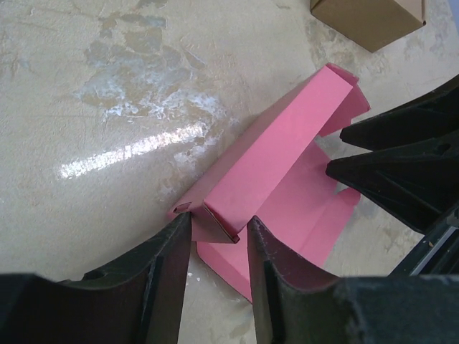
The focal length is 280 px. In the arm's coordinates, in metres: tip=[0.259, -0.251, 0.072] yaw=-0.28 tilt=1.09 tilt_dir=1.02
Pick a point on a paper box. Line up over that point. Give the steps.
Paper box: pixel (238, 188)
Where the gripper would land: (218, 220)
Gap right in the image ≈ 0.003 m
Gap up in the image ≈ 0.015 m
Image right, in the arm's axes = (cos(yaw), sin(yaw)) = (cos(-0.28), sin(-0.28)) = (0.961, -0.276)
Image up, in the arm's axes = (-sin(yaw), cos(yaw)) = (0.276, 0.961)
Move = gap right × image right + gap up × image up = 0.003 × (0.961, -0.276) + 0.015 × (0.276, 0.961) = (0.007, 0.014) m
New position = tip + move = (0.259, -0.251) + (0.007, 0.014) = (0.266, -0.237) m
Distance to move = √(0.007² + 0.014²) = 0.016 m
Already lined up (within 0.02 m)? 0.016 < 0.02, so yes
